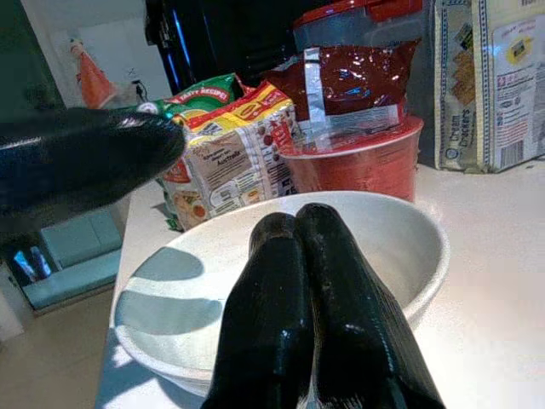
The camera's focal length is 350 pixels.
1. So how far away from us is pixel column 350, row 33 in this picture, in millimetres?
About 433 millimetres
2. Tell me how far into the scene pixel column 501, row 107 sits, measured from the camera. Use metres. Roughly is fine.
About 0.34 metres
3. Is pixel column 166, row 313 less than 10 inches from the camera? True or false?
True
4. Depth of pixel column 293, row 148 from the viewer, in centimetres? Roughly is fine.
About 33 centimetres
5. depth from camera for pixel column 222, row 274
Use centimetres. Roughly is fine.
About 23 centimetres
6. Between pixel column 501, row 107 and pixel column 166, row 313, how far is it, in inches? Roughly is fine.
About 14 inches
